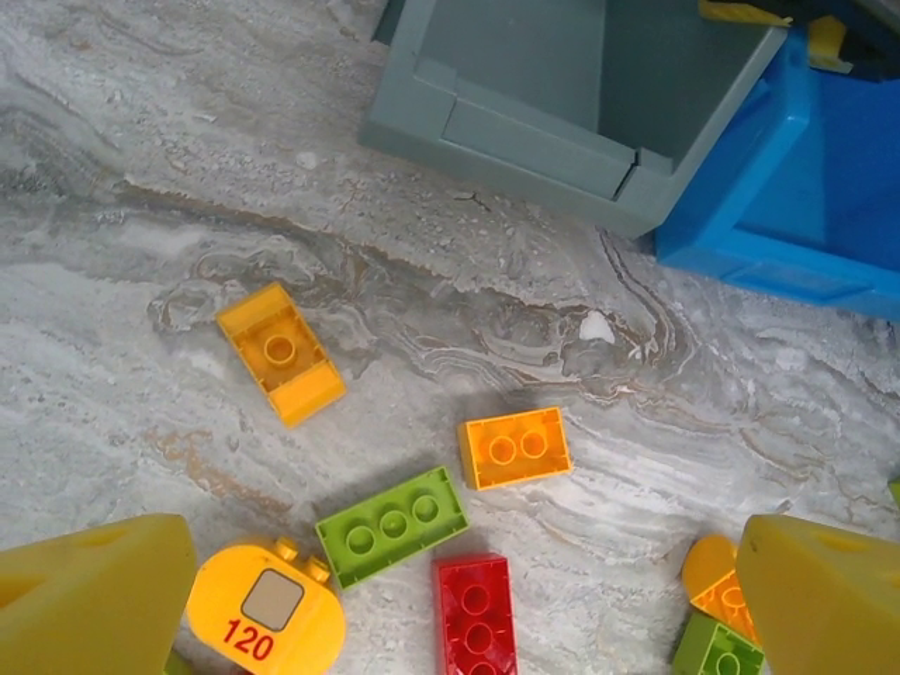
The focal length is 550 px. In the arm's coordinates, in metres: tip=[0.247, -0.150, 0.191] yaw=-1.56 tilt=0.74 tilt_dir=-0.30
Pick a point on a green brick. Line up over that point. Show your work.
Green brick: at (391, 525)
Going straight down, the gripper lands at: (363, 504)
Gap right in the image ≈ 0.014 m
Gap up in the image ≈ -0.009 m
Image right, in the arm's axes = (cos(yaw), sin(yaw)) = (cos(-1.56), sin(-1.56)) = (0.011, -1.000)
Image up, in the arm's axes = (-sin(yaw), cos(yaw)) = (1.000, 0.011)
Move = gap right * image right + gap up * image up = 0.014 * (0.011, -1.000) + (-0.009) * (1.000, 0.011) = (-0.009, -0.014) m
New position = tip + move = (0.247, -0.150) + (-0.009, -0.014) = (0.238, -0.164) m
Distance to move = sqrt((-0.009)^2 + (-0.014)^2) = 0.017 m
Lined up before the move (within 0.02 m)? 0.017 < 0.02, so yes
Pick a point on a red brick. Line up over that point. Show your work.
Red brick: at (476, 616)
Going straight down, the gripper lands at: (363, 504)
Gap right in the image ≈ 0.051 m
Gap up in the image ≈ -0.049 m
Image right, in the arm's axes = (cos(yaw), sin(yaw)) = (cos(-1.56), sin(-1.56)) = (0.011, -1.000)
Image up, in the arm's axes = (-sin(yaw), cos(yaw)) = (1.000, 0.011)
Move = gap right * image right + gap up * image up = 0.051 * (0.011, -1.000) + (-0.049) * (1.000, 0.011) = (-0.048, -0.052) m
New position = tip + move = (0.247, -0.150) + (-0.048, -0.052) = (0.199, -0.202) m
Distance to move = sqrt((-0.048)^2 + (-0.052)^2) = 0.071 m
Lined up before the move (within 0.02 m)? 0.071 >= 0.02, so no
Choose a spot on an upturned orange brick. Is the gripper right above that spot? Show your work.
Upturned orange brick: at (280, 352)
Going straight down, the gripper lands at: (363, 504)
Gap right in the image ≈ -0.040 m
Gap up in the image ≈ 0.065 m
Image right, in the arm's axes = (cos(yaw), sin(yaw)) = (cos(-1.56), sin(-1.56)) = (0.011, -1.000)
Image up, in the arm's axes = (-sin(yaw), cos(yaw)) = (1.000, 0.011)
Move = gap right * image right + gap up * image up = -0.040 * (0.011, -1.000) + 0.065 * (1.000, 0.011) = (0.065, 0.041) m
New position = tip + move = (0.247, -0.150) + (0.065, 0.041) = (0.312, -0.109) m
Distance to move = sqrt(0.065^2 + 0.041^2) = 0.077 m
Lined up (within 0.02 m)? 0.077 >= 0.02, so no
